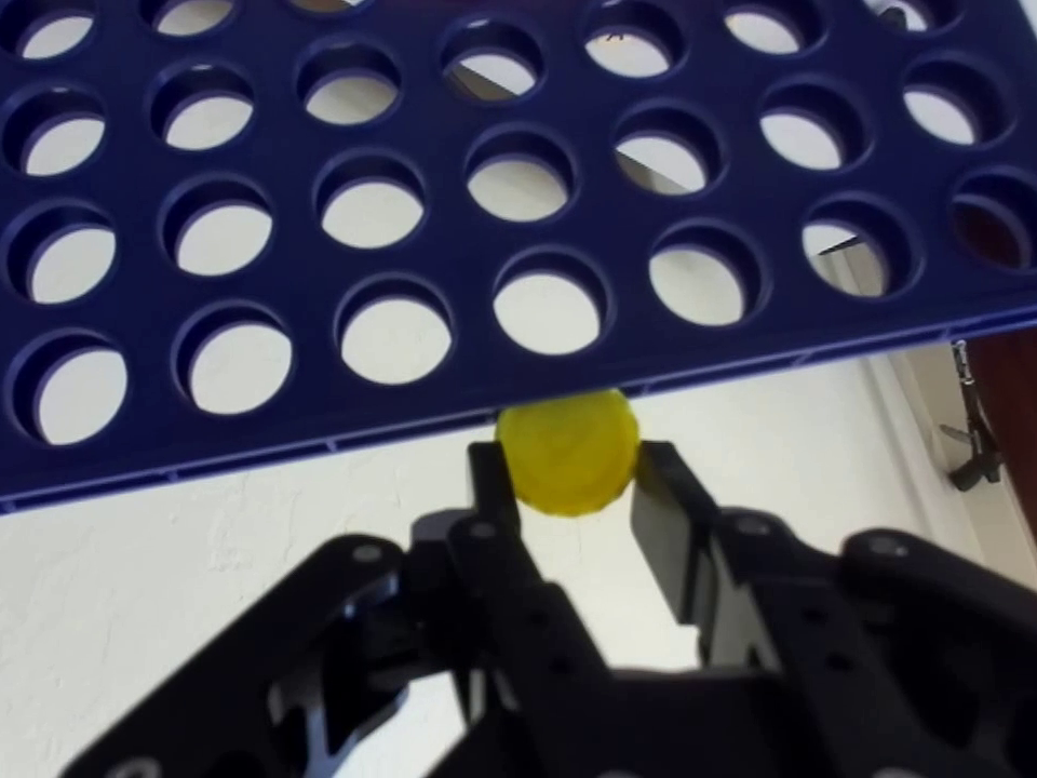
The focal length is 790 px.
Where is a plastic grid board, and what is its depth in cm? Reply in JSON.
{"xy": [1025, 174], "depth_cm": 17.6}
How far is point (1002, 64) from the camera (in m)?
0.184
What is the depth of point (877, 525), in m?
1.009
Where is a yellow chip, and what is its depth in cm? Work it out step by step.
Pixel: (569, 439)
Endpoints: (560, 399), (583, 514)
Size in pixels = √((583 − 560)² + (514 − 399)²) = 117 px
True size ≈ 2.4 cm
Depth = focal length × true size ÷ size in pixels = 790 × 2.4 ÷ 117 = 16.2 cm
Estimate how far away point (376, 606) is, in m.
0.112
